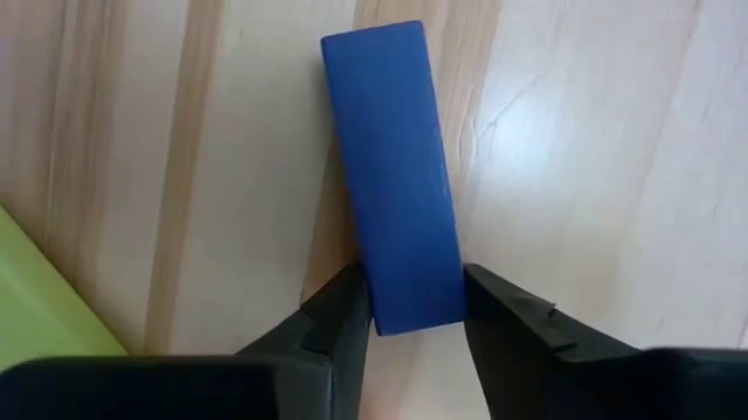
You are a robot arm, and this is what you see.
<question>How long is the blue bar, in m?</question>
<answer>approximately 0.074 meters</answer>
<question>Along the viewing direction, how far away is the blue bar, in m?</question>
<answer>approximately 0.091 meters</answer>
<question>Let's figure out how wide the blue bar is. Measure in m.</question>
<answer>approximately 0.024 meters</answer>
